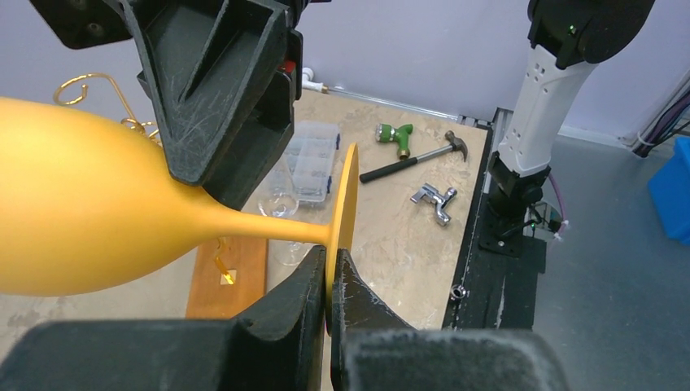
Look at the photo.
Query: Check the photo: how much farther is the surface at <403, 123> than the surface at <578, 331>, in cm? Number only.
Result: 29.6
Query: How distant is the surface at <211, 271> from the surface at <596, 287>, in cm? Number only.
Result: 63.6
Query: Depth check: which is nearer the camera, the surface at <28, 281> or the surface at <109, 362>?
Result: surface at <109, 362>
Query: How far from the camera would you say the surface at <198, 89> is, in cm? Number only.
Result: 14.3
